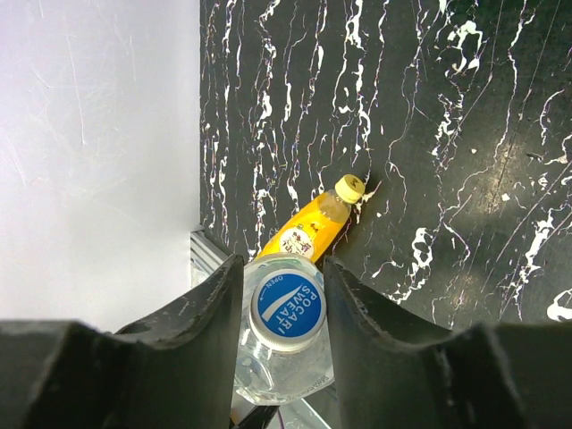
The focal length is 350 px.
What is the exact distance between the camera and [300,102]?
478 mm

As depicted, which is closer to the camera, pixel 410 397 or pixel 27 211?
pixel 410 397

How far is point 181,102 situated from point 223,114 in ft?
0.473

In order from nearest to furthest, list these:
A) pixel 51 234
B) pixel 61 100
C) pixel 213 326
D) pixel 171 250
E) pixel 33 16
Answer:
pixel 213 326 → pixel 33 16 → pixel 61 100 → pixel 51 234 → pixel 171 250

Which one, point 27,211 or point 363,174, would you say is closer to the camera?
point 363,174

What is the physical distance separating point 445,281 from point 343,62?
0.271m

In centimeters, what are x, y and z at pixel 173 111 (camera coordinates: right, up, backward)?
(-24.2, 22.3, -72.8)

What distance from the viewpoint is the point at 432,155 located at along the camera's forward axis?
0.343m

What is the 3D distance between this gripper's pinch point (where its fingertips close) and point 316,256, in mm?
304

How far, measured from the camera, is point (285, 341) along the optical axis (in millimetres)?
130

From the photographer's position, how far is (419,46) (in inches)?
13.13

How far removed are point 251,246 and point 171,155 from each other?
0.947 ft

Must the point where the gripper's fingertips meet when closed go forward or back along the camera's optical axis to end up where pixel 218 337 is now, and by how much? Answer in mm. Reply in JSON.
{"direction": "back", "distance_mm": 61}

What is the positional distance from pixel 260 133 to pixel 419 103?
283 millimetres

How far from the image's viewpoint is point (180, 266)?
0.883 meters

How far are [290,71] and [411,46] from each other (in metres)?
0.190

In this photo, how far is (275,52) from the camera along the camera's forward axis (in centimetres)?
50.2

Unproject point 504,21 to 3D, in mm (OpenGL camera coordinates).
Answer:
(171, 157, -275)

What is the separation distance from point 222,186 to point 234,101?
0.171 meters

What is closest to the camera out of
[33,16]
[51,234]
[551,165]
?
[551,165]

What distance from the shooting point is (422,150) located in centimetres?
35.0

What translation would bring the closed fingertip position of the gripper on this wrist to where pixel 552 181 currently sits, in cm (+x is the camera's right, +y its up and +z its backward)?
(20.6, 4.8, -11.9)

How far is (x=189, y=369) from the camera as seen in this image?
65 mm

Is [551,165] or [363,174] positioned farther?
[363,174]

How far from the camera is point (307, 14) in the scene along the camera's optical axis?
0.440 metres

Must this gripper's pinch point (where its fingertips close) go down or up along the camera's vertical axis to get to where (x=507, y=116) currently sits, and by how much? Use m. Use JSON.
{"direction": "up", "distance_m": 0.103}

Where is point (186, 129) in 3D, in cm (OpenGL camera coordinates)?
(-22.4, 19.3, -75.8)
